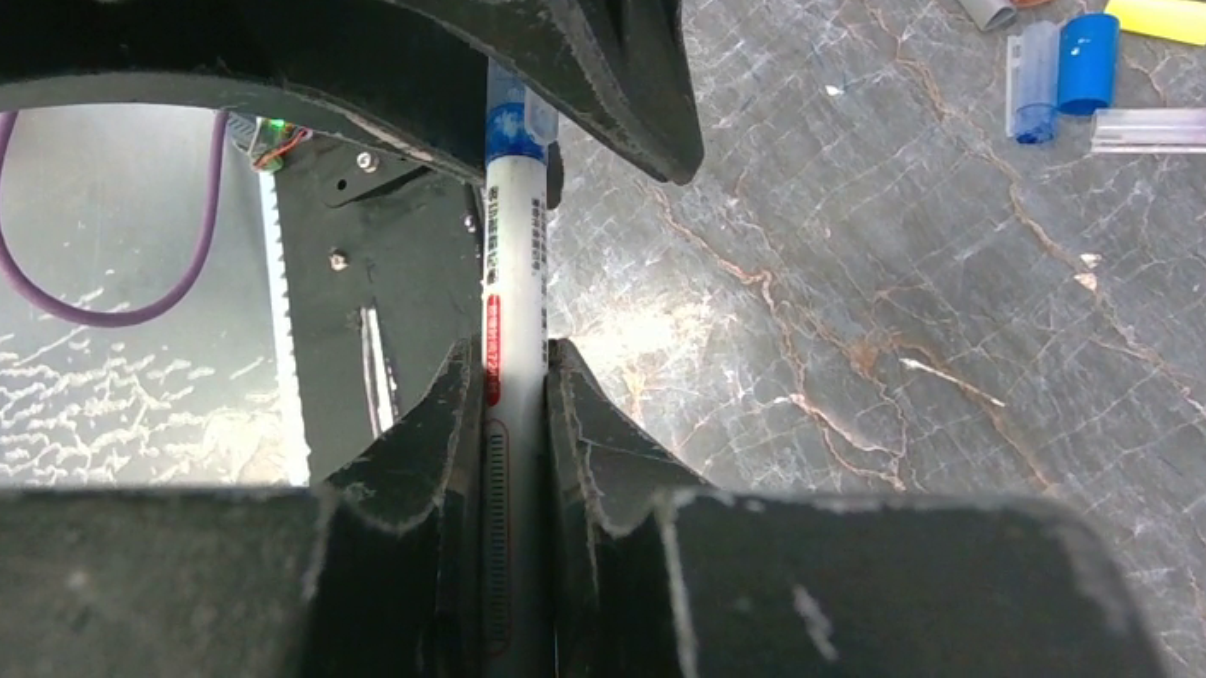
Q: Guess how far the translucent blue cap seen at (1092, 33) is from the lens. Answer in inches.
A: 9.7
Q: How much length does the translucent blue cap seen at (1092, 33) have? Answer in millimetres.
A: 34
